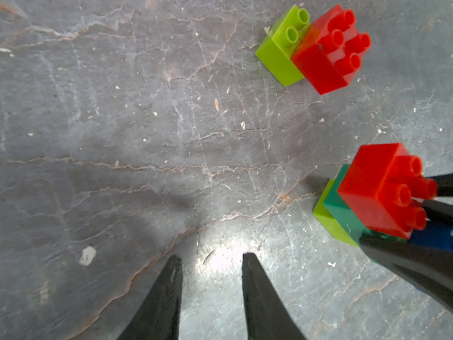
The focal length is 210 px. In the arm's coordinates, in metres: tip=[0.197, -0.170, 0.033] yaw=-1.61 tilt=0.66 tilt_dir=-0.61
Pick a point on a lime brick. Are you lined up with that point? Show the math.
Lime brick: pixel (327, 217)
Where the gripper would land if lowered vertically: (193, 248)
Error right in the image: about 0.089 m
Error up in the image: about 0.011 m
Image right, in the arm's axes = (cos(yaw), sin(yaw)) = (cos(-1.61), sin(-1.61)) = (-0.039, -0.999)
Image up, in the arm's axes = (-sin(yaw), cos(yaw)) = (0.999, -0.039)
Move = error right * image right + error up * image up = 0.089 * (-0.039, -0.999) + 0.011 * (0.999, -0.039) = (0.008, -0.089) m
Target = tip + move = (0.197, -0.170) + (0.008, -0.089) = (0.205, -0.259) m
Length of the move = sqrt(0.008^2 + (-0.089)^2) = 0.089 m
Lined up (within 0.02 m)? 0.089 >= 0.02, so no
